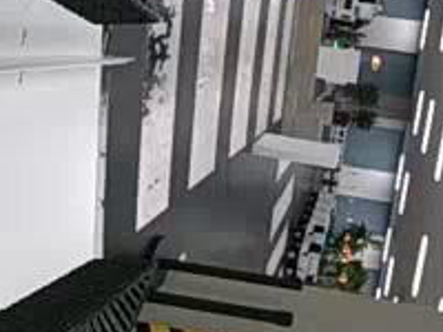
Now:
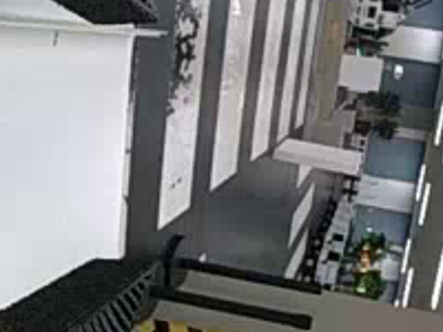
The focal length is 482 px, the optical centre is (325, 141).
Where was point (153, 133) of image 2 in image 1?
[129, 135]
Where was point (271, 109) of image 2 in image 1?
[248, 105]
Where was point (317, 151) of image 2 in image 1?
[296, 145]
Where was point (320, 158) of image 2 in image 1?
[298, 152]
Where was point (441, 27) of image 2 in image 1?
[418, 17]
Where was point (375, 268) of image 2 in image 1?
[356, 258]
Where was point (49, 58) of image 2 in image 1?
[16, 95]
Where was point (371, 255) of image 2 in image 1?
[352, 245]
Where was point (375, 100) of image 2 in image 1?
[353, 91]
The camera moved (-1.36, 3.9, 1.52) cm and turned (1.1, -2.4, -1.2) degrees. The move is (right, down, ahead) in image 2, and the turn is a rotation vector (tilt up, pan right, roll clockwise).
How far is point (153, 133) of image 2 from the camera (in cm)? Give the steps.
Same point in image 1: (129, 135)
Lens distortion: small
Without the rotation = (129, 135) rotated by (-1.1, 2.4, 1.2) degrees = (152, 140)
Disparity in y = 140 - 133 = 7 px, too small to triangulate
Estimated depth: about 230.1 cm
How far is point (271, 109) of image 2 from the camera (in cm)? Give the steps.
Same point in image 1: (248, 105)
Lens distortion: small
Without the rotation = (248, 105) rotated by (-1.1, 2.4, 1.2) degrees = (269, 113)
Disparity in y = 113 - 109 = 4 px, too small to triangulate
Estimated depth: about 455.8 cm
